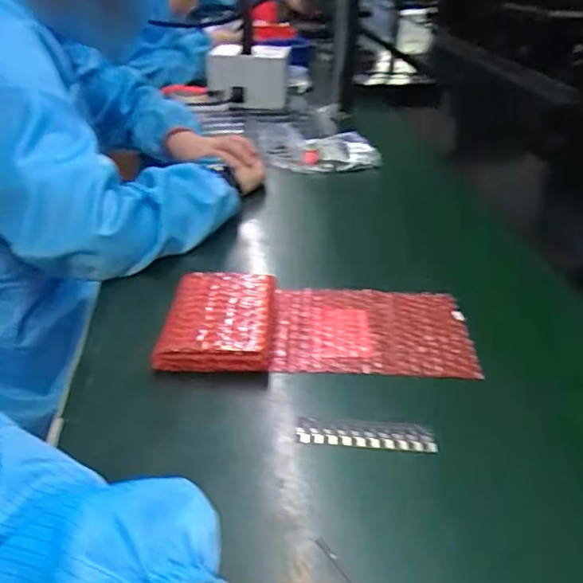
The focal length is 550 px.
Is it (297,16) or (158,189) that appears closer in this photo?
(158,189)

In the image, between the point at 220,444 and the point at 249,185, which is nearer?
the point at 220,444

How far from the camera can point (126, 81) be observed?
0.81m

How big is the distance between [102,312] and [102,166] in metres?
0.15

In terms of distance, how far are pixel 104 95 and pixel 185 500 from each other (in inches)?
28.64

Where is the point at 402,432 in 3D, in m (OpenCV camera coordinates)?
(0.080, 0.101, 0.392)

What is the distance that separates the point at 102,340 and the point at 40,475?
21.3 cm

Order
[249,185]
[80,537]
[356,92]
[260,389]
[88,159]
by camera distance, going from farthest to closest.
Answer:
1. [356,92]
2. [249,185]
3. [88,159]
4. [260,389]
5. [80,537]

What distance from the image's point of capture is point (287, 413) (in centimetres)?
41.1

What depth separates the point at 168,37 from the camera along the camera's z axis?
1.13 meters

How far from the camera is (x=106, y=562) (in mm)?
230

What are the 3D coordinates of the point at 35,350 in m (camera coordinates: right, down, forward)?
(-0.335, 0.078, 0.715)

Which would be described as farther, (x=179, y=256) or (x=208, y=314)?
(x=179, y=256)

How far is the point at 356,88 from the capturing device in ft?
4.08

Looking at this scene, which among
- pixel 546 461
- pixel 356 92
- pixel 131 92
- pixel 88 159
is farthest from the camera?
pixel 356 92

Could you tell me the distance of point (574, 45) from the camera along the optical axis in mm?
1530

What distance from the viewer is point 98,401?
421mm

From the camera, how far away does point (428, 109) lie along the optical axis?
128.8cm

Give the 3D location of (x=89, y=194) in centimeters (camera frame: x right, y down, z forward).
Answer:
(-19.9, -9.5, 53.9)

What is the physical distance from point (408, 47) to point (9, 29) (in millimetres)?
1576

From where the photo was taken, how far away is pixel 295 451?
0.39m

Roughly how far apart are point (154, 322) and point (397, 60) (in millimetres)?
1444

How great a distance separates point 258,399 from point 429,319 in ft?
0.59
